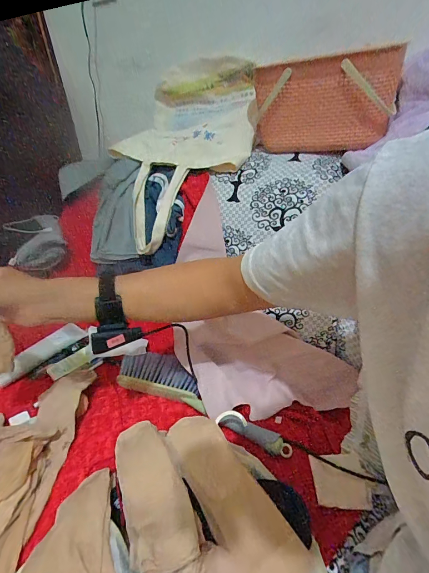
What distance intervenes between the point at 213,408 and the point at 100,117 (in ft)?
3.547

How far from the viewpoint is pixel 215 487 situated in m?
0.421

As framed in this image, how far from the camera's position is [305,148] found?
0.644m

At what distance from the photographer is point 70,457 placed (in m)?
0.531

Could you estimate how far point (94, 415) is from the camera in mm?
608

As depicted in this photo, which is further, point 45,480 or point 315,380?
point 315,380

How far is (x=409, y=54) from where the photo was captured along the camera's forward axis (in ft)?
1.910

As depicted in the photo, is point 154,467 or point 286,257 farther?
point 154,467

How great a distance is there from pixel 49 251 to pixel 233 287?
593mm

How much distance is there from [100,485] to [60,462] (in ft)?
0.458

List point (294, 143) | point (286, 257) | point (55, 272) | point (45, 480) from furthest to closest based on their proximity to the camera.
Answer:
1. point (55, 272)
2. point (294, 143)
3. point (45, 480)
4. point (286, 257)

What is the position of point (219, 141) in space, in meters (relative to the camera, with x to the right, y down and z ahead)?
(0.012, -0.326, 0.695)

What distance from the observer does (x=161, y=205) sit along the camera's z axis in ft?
2.231

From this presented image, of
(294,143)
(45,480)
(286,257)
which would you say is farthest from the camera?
(294,143)

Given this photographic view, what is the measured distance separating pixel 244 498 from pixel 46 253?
2.372ft

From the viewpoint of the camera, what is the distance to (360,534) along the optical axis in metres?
0.442

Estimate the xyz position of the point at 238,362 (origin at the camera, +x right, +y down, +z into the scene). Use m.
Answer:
(0.047, 0.153, 0.619)

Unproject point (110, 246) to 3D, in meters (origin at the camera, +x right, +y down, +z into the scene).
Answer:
(-0.264, -0.101, 0.787)

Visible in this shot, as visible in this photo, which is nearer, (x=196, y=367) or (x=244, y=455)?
(x=244, y=455)

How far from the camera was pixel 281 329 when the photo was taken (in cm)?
59.4

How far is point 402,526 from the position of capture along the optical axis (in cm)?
36.5

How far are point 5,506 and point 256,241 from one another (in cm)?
59.0

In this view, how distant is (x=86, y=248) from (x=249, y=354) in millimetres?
520
